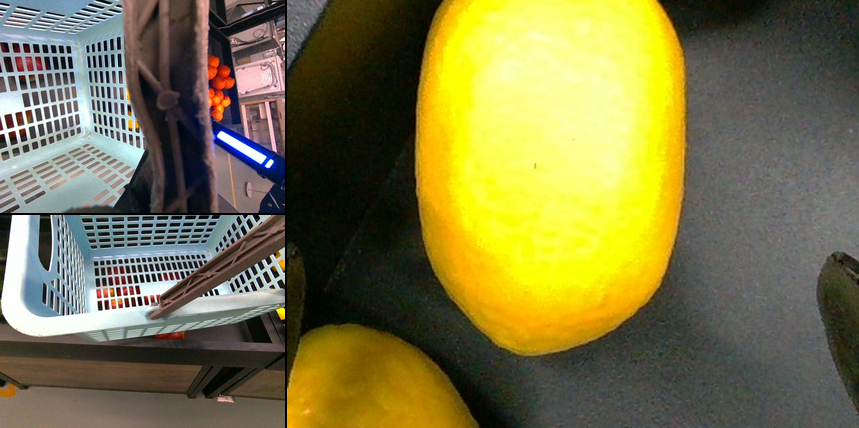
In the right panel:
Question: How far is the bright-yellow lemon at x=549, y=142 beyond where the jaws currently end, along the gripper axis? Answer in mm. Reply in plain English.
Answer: Along where the gripper points, the separation between its tips and the bright-yellow lemon at x=549, y=142 is 11 mm.

